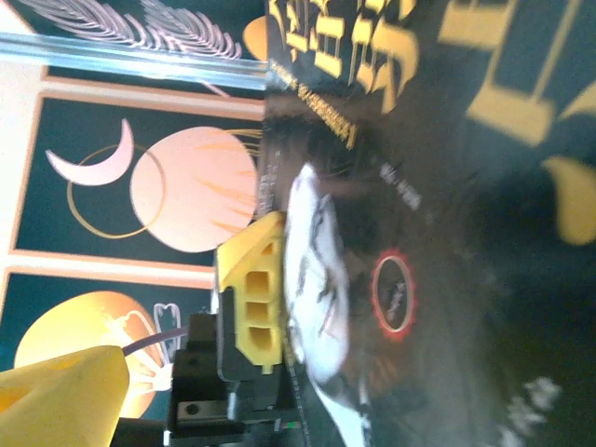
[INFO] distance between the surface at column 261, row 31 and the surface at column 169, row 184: 33.2cm
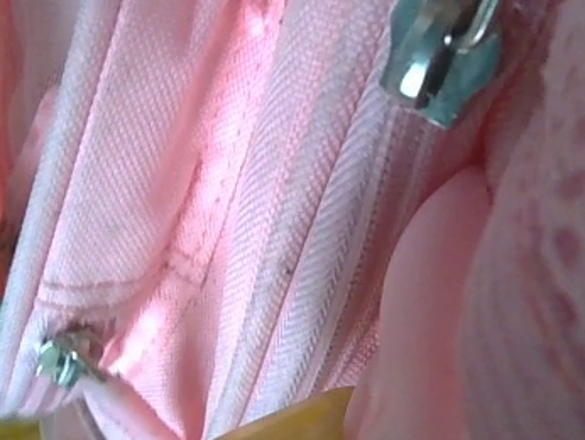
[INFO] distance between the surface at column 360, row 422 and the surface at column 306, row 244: 3.8cm
